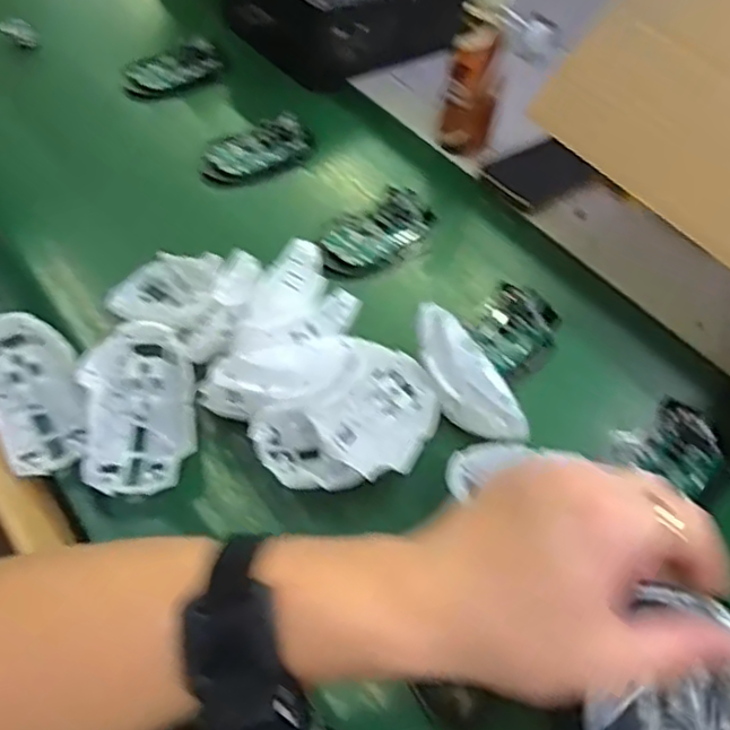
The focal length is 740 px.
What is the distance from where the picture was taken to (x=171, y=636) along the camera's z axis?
0.910ft

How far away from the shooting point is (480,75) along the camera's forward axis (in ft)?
2.182

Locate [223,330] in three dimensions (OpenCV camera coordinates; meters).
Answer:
(-0.094, -0.023, 0.494)

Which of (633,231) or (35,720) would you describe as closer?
(35,720)

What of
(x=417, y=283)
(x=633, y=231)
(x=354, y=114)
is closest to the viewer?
(x=417, y=283)

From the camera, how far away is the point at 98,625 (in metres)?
0.273

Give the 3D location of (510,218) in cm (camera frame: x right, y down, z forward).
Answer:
(14.4, -14.5, 72.5)

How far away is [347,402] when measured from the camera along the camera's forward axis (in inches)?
18.76

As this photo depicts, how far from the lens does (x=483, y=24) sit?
2.079 ft

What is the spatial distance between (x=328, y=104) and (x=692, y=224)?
0.522 metres

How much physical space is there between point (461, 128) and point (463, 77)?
46 millimetres

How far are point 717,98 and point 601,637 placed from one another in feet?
1.075

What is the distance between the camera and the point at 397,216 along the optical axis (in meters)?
0.645

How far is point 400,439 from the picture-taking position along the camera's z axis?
0.479 meters

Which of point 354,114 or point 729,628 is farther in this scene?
point 354,114

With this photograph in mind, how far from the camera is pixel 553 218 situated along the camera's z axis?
683mm

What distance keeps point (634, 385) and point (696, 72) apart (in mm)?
362

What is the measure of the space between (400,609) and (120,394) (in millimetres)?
296

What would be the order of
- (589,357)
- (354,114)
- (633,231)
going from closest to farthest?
(633,231) → (589,357) → (354,114)

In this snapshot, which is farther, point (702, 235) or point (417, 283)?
point (417, 283)

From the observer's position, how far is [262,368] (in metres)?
0.475

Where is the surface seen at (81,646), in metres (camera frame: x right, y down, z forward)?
(-0.101, 0.100, 0.269)

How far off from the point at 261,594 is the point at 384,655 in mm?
50
